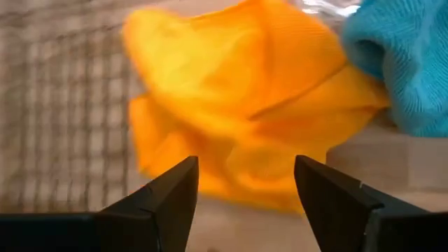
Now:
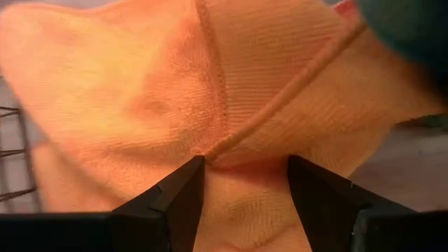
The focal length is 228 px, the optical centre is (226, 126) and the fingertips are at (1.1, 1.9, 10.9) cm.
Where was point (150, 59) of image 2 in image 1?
[221, 53]
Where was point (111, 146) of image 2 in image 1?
[192, 103]
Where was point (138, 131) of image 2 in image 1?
[210, 95]
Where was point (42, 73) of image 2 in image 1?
[151, 52]
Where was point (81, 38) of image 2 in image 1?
[179, 33]
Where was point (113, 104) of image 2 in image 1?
[195, 78]
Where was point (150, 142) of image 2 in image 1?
[217, 103]
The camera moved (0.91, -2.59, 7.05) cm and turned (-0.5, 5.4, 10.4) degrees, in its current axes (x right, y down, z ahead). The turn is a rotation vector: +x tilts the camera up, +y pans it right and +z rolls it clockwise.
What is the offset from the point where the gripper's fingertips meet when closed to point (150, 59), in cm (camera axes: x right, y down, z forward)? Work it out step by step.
In image 1: (221, 53)
Lens distortion: small
Corrected for the turn = (221, 53) rotated by (0.5, -5.4, -10.4) degrees = (186, 54)
Parallax in x = 186 - 150 = 36 px
Pixels from centre = 186 - 226 = -40 px
Depth = (focal length * move right - pixels from centre * move ahead) / parallax = (228 * 0.91 - (-40) * 7.05) / 36 = (207.48 - (-282)) / 36 = 489.48 / 36 = 13.6 cm
Right of the camera = (x - centre x) * depth / focal length = (150 - 226) * 13.6 / 228 = -4.5 cm
Down from the camera = (y - centre y) * depth / focal length = (59 - 126) * 13.6 / 228 = -4.0 cm
Offset = (right, down, depth) - fingertips = (-4.5, -4.0, 13.6) - (1.1, 1.9, 10.9) = (-5.6, -5.9, 2.7) cm
Is that point where the fingertips would close? no
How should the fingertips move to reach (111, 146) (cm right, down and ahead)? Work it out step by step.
In image 1: (192, 103)
Lens distortion: small
Corrected for the turn = (192, 103) rotated by (0.5, -5.4, -10.4) degrees = (166, 109)
Parallax in x = 166 - 111 = 55 px
Pixels from centre = 166 - 226 = -60 px
Depth = (focal length * move right - pixels from centre * move ahead) / parallax = (228 * 0.91 - (-60) * 7.05) / 55 = (207.48 - (-423)) / 55 = 630.48 / 55 = 11.5 cm
Right of the camera = (x - centre x) * depth / focal length = (111 - 226) * 11.5 / 228 = -5.8 cm
Down from the camera = (y - centre y) * depth / focal length = (146 - 126) * 11.5 / 228 = 1.0 cm
Offset = (right, down, depth) - fingertips = (-5.8, 1.0, 11.5) - (1.1, 1.9, 10.9) = (-6.9, -0.9, 0.6) cm
Is that point where the fingertips would close? no
